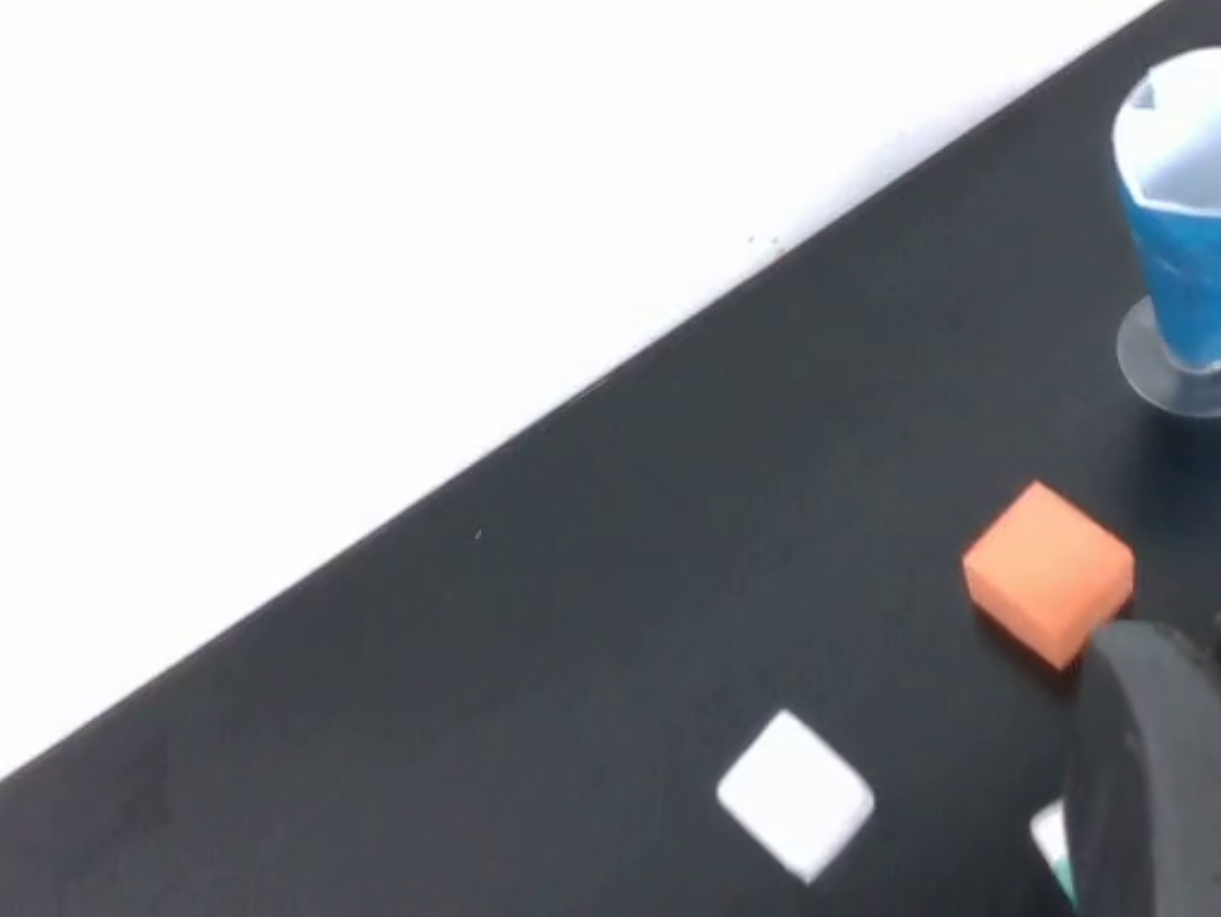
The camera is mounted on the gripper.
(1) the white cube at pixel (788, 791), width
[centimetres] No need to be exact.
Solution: 4 cm
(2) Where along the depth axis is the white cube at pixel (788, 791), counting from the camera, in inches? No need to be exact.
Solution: 18 in
